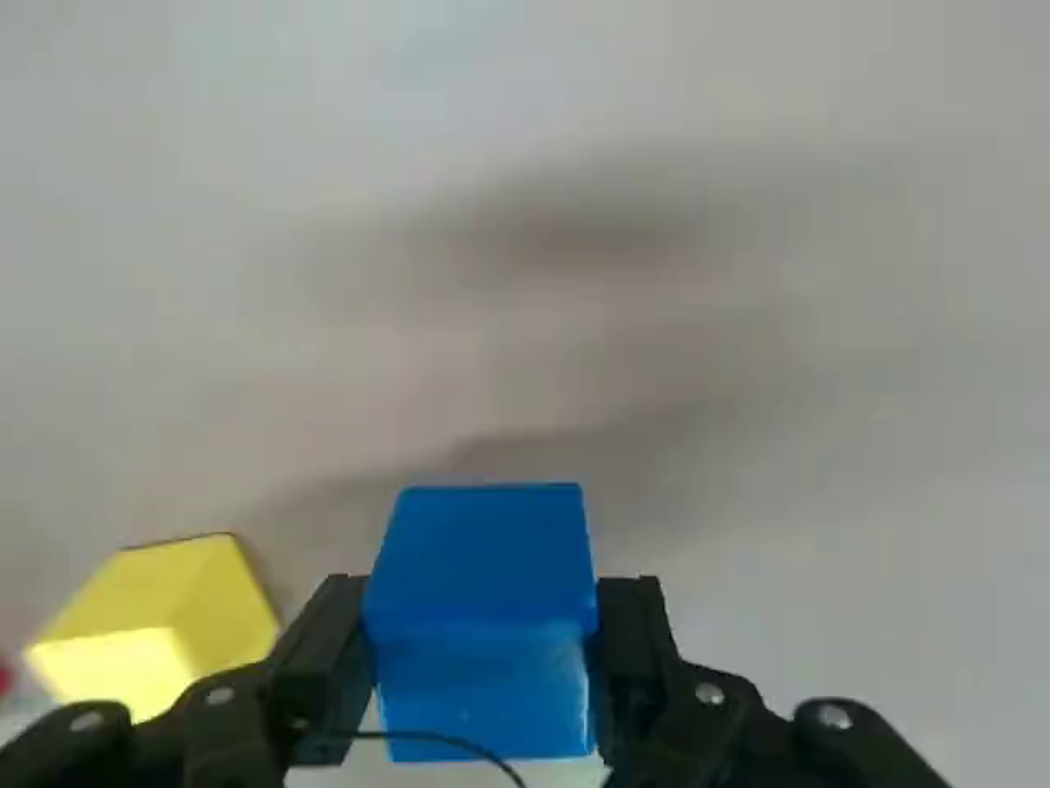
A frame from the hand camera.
Looking at the blue cube at column 481, row 632, how wide is it? Round it.
4 cm
